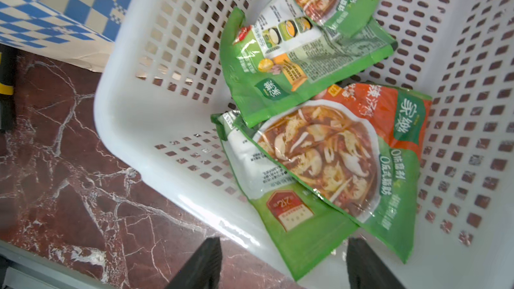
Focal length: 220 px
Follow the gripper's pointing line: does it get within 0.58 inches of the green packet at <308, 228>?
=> no
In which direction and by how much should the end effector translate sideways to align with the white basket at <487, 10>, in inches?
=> right by 6.5
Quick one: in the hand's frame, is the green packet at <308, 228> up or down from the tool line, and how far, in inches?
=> down by 0.9
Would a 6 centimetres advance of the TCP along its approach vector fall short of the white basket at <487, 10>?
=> yes
